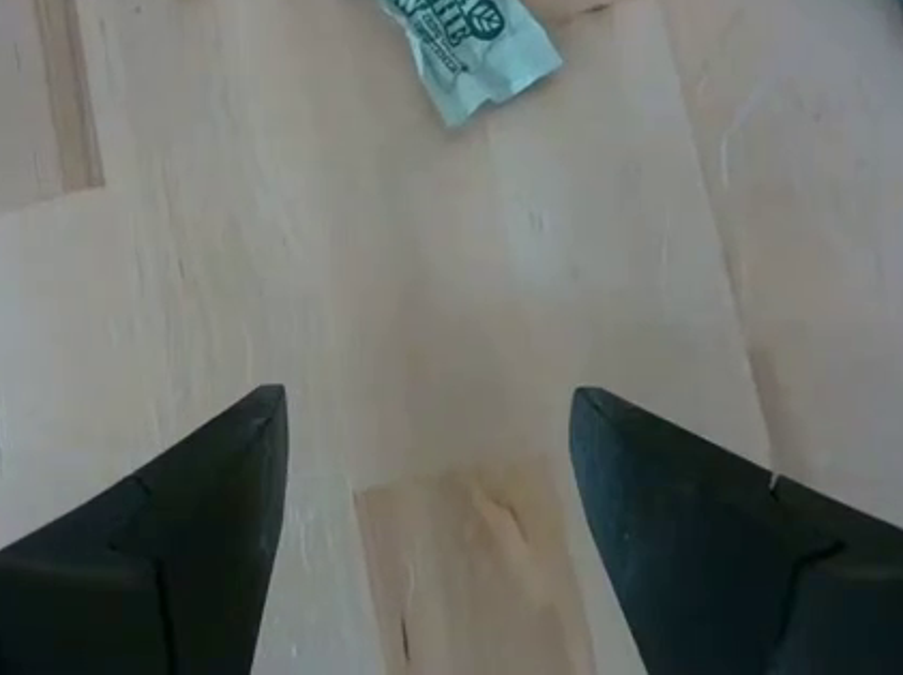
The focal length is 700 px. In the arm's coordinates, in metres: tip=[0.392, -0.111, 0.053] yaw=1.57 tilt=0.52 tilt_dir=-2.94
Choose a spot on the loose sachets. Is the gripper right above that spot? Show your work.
Loose sachets: at (442, 11)
Where the gripper would land: (438, 414)
Error right in the image ~ 0.003 m
Error up in the image ~ 0.085 m
Image right, in the arm's axes = (cos(yaw), sin(yaw)) = (cos(1.57), sin(1.57)) = (0.001, 1.000)
Image up, in the arm's axes = (-sin(yaw), cos(yaw)) = (-1.000, 0.001)
Move = error right * image right + error up * image up = 0.003 * (0.001, 1.000) + 0.085 * (-1.000, 0.001) = (-0.085, 0.003) m
New position = tip + move = (0.392, -0.111) + (-0.085, 0.003) = (0.307, -0.108) m
Distance to move = sqrt((-0.085)**2 + 0.003**2) = 0.085 m
Lined up (within 0.02 m)? 0.085 >= 0.02, so no
